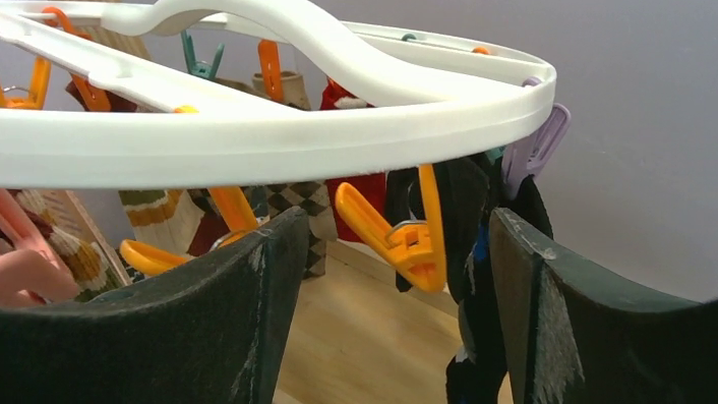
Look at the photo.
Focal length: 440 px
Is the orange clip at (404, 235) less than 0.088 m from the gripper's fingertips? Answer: Yes.
